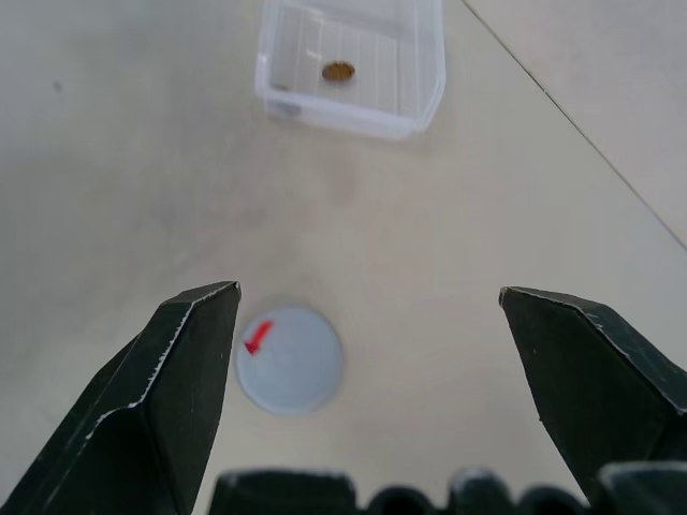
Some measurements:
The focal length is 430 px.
Distance of the point at (592, 432) from the lens?
71 millimeters.
Distance of the point at (316, 181) from the lens?
239 millimeters.
Distance of the point at (327, 416) from the lens?
195 millimeters.
Distance of the point at (252, 219) from the lens?
221 millimeters.
Distance of the point at (356, 174) from the lens?
248 millimeters.
Distance of the point at (348, 34) from the lens?
281 millimeters.
How far is the point at (179, 231) from me, looking through this camera?
210 millimeters.
Report the point-to-point distance between the point at (316, 181) and the point at (179, 231).
78 millimeters.
